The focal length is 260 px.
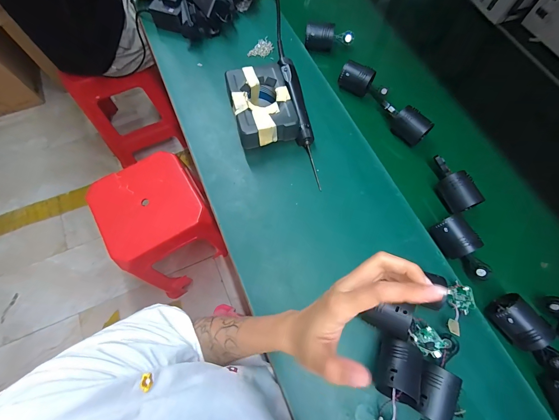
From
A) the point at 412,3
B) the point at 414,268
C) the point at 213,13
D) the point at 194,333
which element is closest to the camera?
the point at 414,268

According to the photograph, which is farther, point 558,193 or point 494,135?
point 494,135

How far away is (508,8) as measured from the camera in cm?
69.0

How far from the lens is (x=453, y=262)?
0.466m

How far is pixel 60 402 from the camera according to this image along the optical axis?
0.171m

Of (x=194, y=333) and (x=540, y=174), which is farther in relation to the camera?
(x=540, y=174)

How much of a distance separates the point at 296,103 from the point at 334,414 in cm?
54.6

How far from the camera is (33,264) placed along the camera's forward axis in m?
1.198

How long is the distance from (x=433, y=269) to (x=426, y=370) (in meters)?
0.165

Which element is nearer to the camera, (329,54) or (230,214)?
(230,214)

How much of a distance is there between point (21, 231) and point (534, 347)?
71.84 inches

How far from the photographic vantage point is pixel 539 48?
2.302ft

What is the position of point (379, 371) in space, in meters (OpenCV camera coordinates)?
(0.142, 0.230, 0.371)

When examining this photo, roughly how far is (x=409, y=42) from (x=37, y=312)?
196.2cm

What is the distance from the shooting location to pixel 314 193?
542 millimetres

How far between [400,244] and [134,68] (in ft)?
3.543

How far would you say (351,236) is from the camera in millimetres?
512

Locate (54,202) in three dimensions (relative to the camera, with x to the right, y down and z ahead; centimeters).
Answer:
(-110.6, -3.6, 129.1)

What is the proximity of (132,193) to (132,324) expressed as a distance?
603 mm

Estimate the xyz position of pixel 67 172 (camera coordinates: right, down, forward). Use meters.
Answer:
(-1.201, -0.212, 1.486)

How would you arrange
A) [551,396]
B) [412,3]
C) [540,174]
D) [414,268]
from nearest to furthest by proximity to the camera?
1. [414,268]
2. [551,396]
3. [540,174]
4. [412,3]

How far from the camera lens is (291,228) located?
0.541 metres

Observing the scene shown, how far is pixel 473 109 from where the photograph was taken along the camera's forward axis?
0.820 meters
